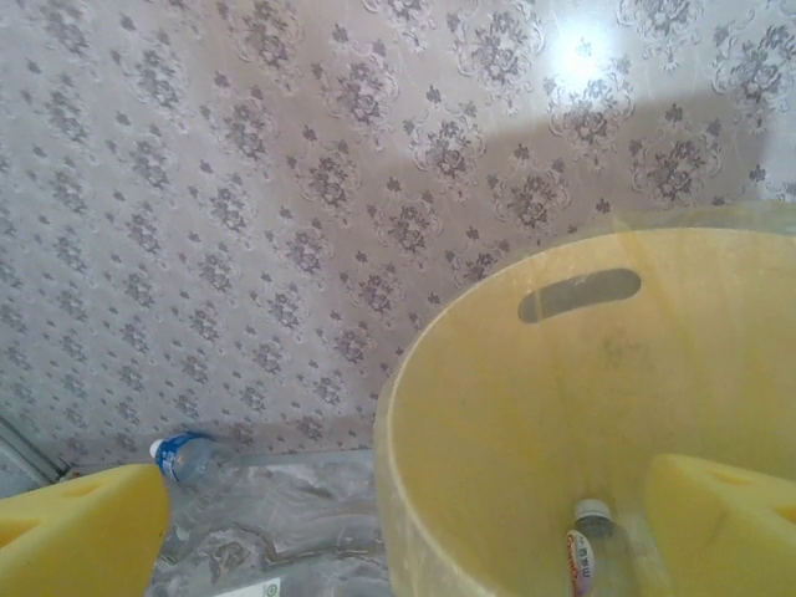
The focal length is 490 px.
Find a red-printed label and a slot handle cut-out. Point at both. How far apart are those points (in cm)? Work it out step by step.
Red-printed label: at (582, 547), depth ≈ 41.1 cm
Slot handle cut-out: at (578, 296), depth ≈ 36.0 cm
Gap in the image plane ≈ 21.5 cm
Depth gap = 41.1 - 36.0 = 5.1 cm
Straight-line distance = √(gap in the image plane² + depth gap²) = √(21.5² + 5.1²) = 22.1 cm
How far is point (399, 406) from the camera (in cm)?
26.8
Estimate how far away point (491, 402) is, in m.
0.362
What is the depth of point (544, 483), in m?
0.416
